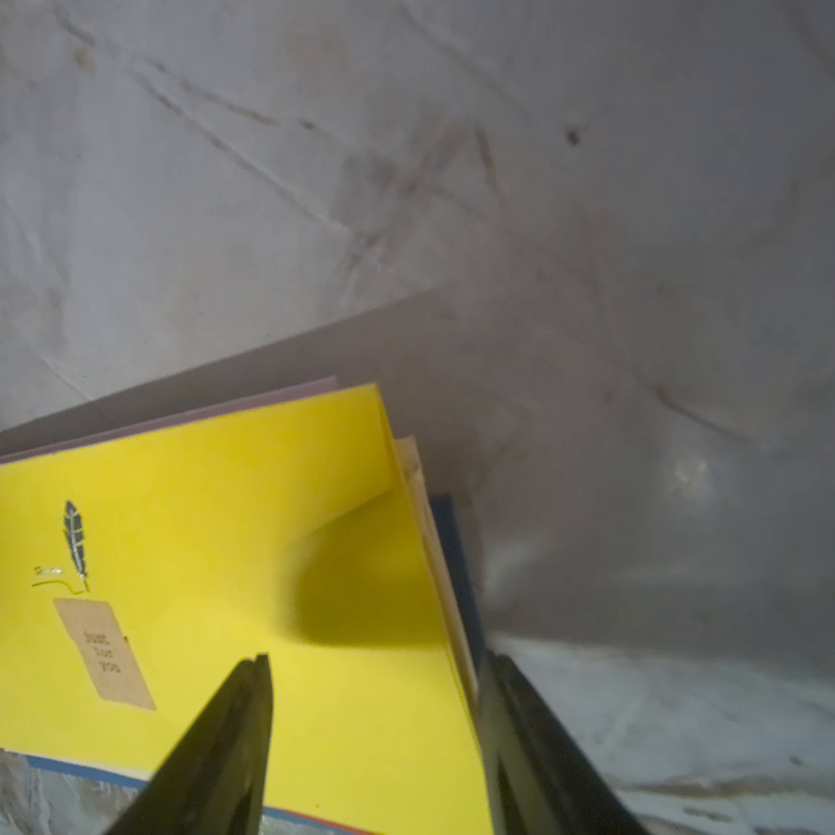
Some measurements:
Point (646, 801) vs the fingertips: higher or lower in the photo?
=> lower
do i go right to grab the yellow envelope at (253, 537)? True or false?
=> false
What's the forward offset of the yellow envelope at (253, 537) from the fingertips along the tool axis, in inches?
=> 0.6
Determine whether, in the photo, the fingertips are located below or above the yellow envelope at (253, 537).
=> below
